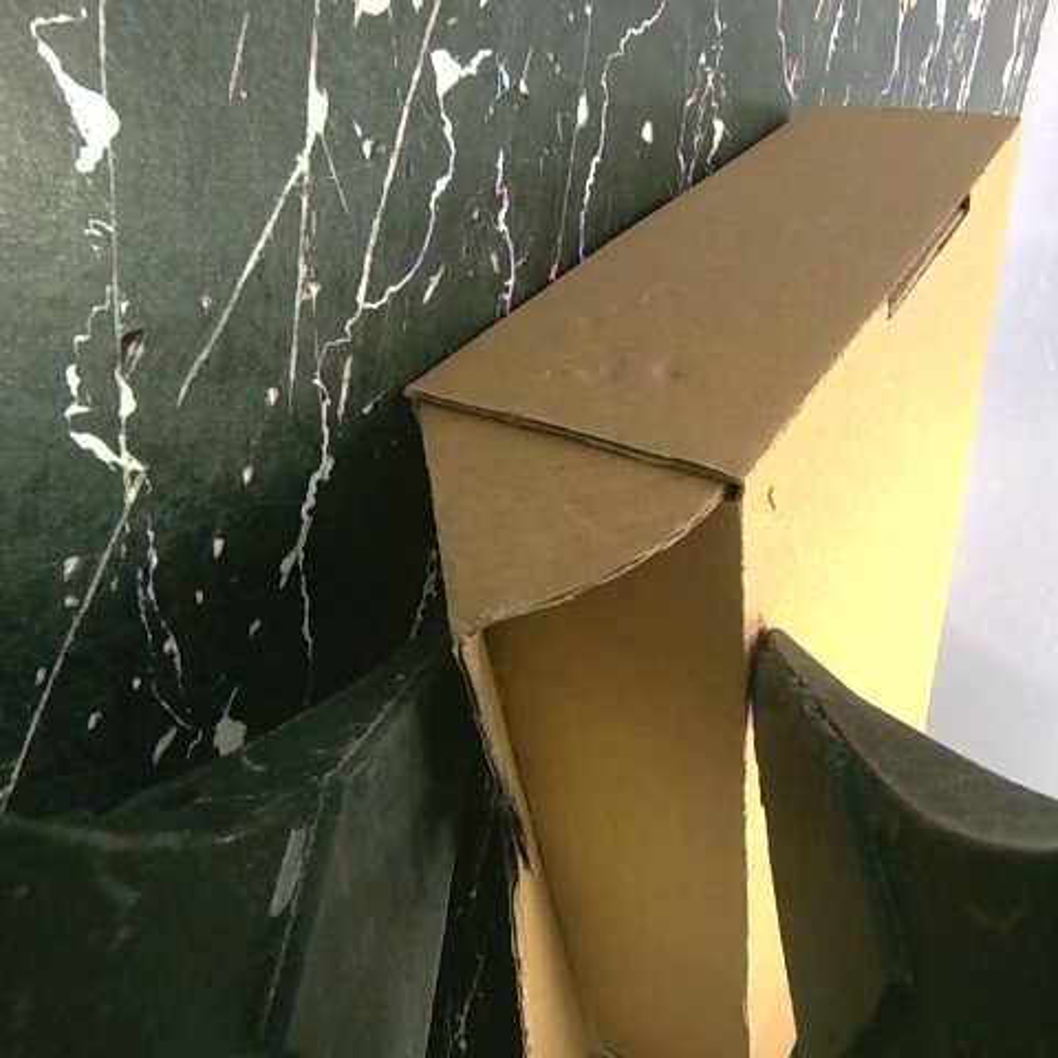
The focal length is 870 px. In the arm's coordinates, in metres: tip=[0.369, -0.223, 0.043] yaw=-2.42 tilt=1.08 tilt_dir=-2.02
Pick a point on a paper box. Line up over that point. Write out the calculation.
Paper box: at (702, 331)
Spot straight below the gripper: (449, 587)
Offset right in the image ≈ 0.027 m
Offset up in the image ≈ 0.048 m
Image right, in the arm's axes = (cos(yaw), sin(yaw)) = (cos(-2.42), sin(-2.42)) = (-0.751, -0.661)
Image up, in the arm's axes = (-sin(yaw), cos(yaw)) = (0.661, -0.751)
Move = offset right × image right + offset up × image up = 0.027 × (-0.751, -0.661) + 0.048 × (0.661, -0.751) = (0.011, -0.054) m
Goal = tip + move = (0.369, -0.223) + (0.011, -0.054) = (0.380, -0.277) m
Distance to move = √(0.011² + (-0.054)²) = 0.055 m
Lined up already (within 0.02 m)? 0.055 ≥ 0.02, so no
